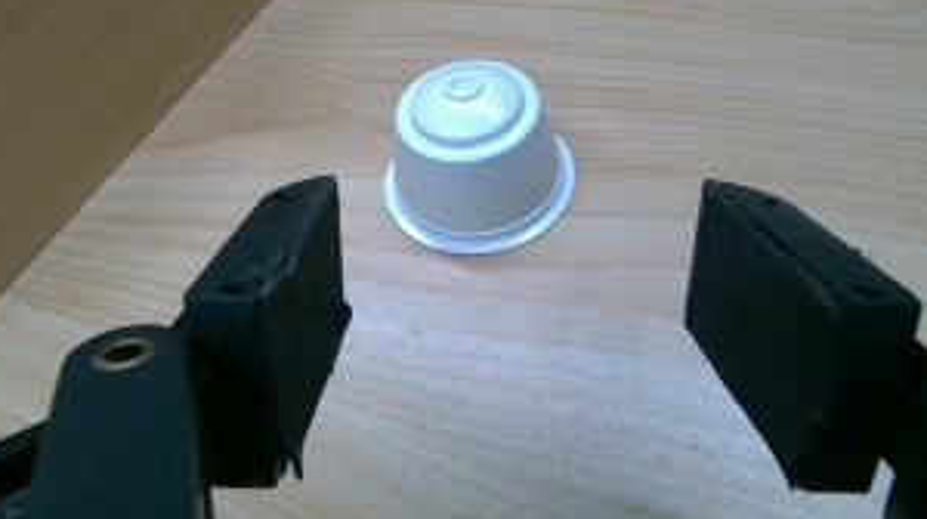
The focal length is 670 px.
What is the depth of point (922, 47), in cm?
20.0
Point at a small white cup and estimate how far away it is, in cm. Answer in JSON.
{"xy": [480, 174], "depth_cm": 16.1}
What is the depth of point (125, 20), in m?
0.206
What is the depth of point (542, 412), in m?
0.146
